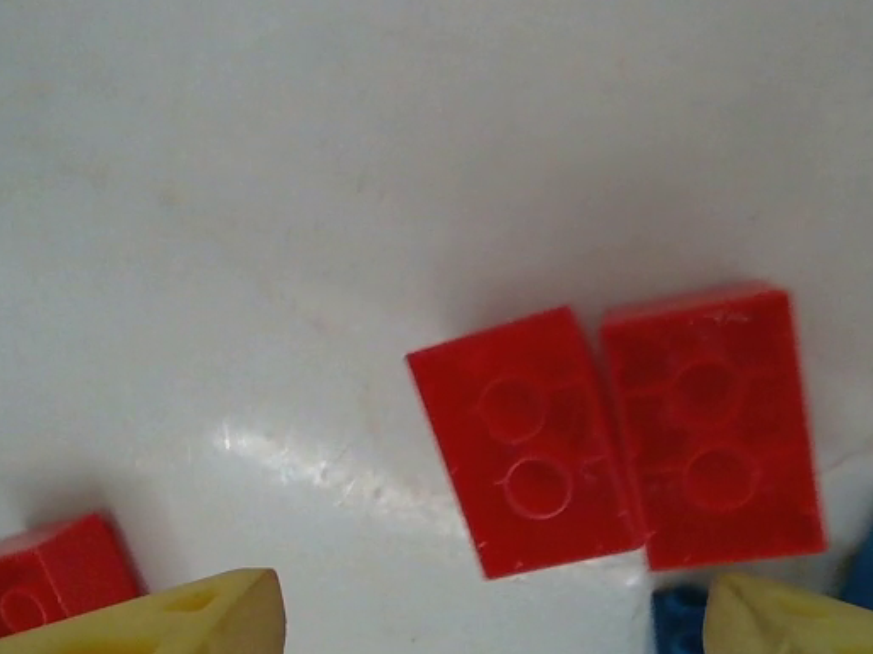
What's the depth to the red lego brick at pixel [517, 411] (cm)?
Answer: 12.3 cm
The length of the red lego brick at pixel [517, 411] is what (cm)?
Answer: 4.6 cm
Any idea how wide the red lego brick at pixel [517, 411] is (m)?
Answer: 0.032 m
